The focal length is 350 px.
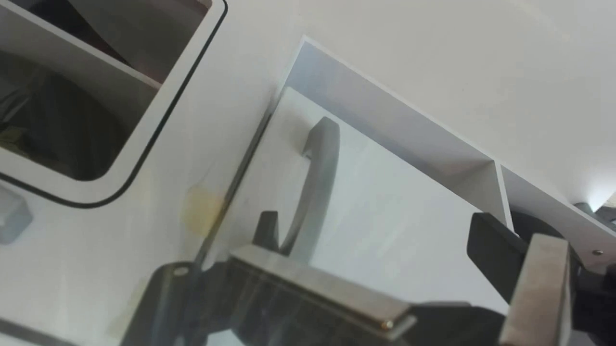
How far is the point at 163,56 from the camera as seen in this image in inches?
12.71

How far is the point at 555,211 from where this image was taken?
41.5 cm

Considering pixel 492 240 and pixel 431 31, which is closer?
pixel 492 240

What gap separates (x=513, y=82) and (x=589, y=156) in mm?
151

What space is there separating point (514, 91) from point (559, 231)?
0.191 meters

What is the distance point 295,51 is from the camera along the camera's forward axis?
0.966ft

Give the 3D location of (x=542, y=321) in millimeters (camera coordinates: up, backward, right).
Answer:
(-31, -75, 49)

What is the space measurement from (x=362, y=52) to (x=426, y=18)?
73mm

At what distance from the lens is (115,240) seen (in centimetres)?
14.9

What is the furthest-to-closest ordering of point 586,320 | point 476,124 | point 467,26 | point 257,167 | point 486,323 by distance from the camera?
point 476,124 > point 467,26 > point 257,167 > point 586,320 > point 486,323

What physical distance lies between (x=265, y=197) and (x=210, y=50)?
0.113 meters

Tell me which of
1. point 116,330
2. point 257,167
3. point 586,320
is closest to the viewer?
point 586,320

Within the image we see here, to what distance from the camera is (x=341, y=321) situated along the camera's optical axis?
0.080m

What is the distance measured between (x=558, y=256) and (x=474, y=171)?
32.0 cm

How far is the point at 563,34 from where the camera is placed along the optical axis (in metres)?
0.340

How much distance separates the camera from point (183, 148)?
18.8 cm

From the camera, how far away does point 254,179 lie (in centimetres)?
20.2

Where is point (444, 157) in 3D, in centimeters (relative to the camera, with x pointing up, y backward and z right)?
(2.0, -39.0, 14.9)

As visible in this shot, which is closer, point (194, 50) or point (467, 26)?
point (194, 50)

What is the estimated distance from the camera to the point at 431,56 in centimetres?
38.0

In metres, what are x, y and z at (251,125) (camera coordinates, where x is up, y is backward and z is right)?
(0.031, -0.221, -0.036)

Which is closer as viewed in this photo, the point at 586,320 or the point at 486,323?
the point at 486,323
